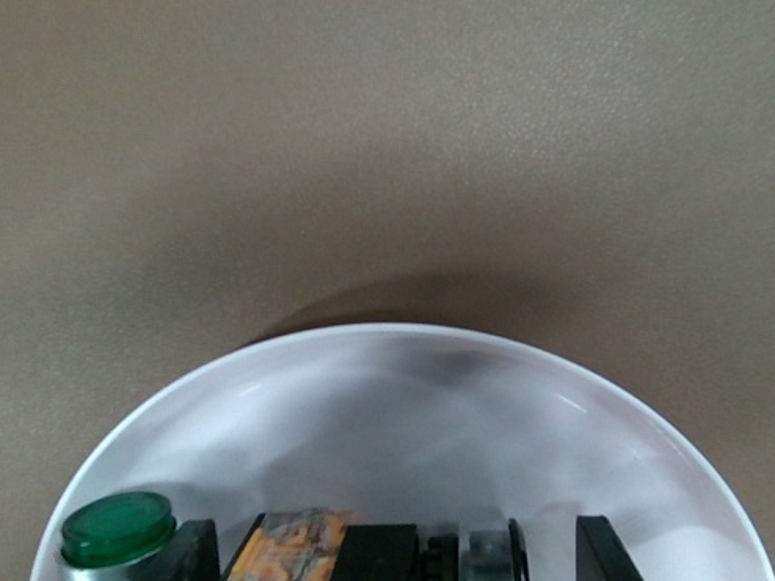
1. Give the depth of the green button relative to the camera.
~138 mm
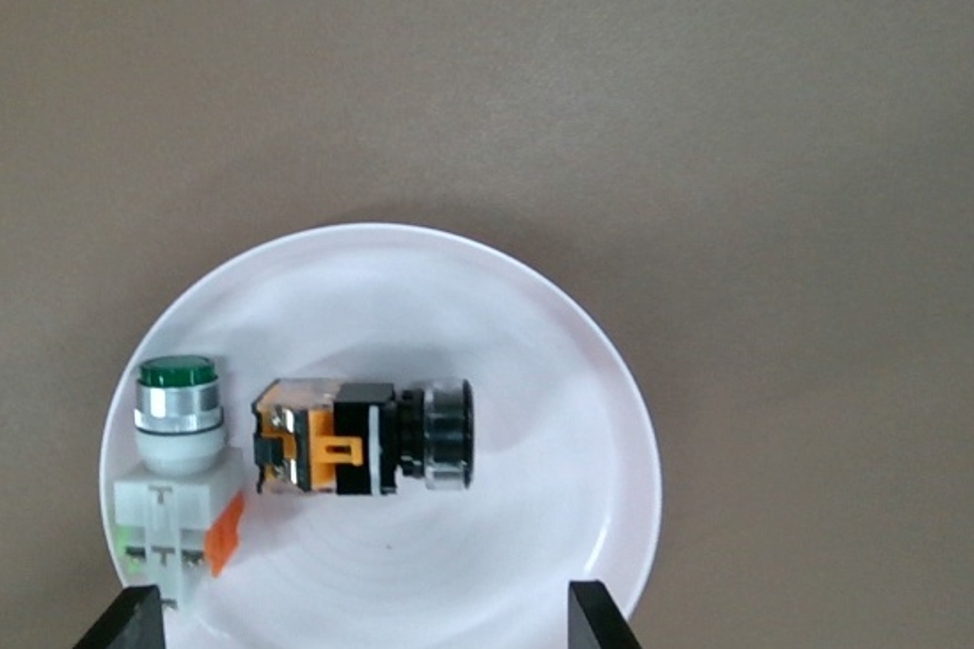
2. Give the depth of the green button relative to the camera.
~214 mm
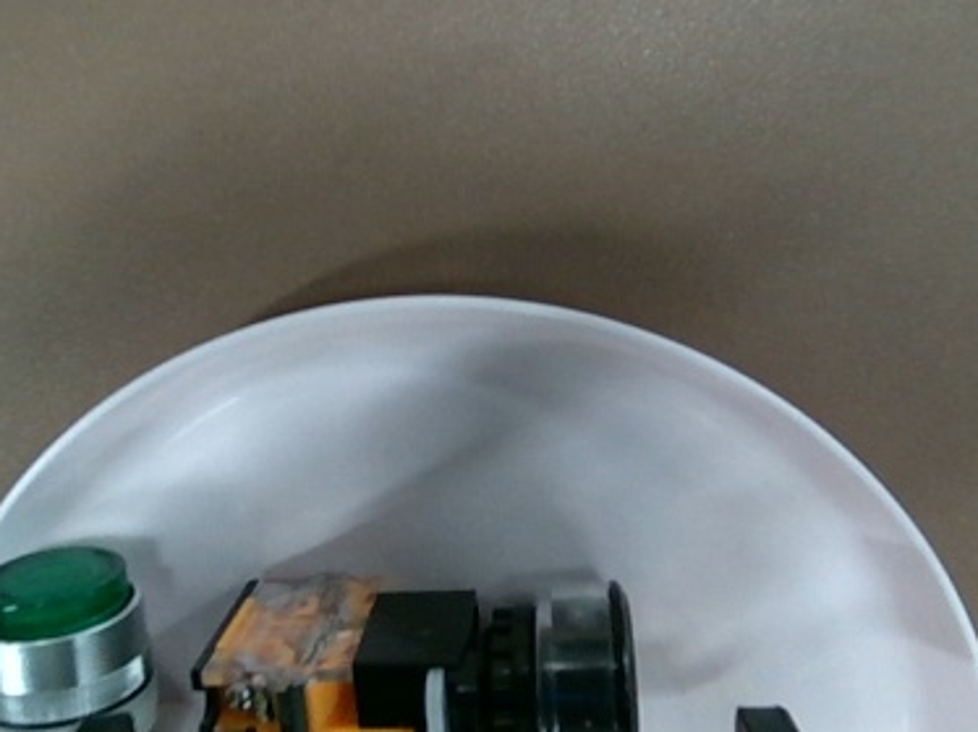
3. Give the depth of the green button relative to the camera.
~162 mm
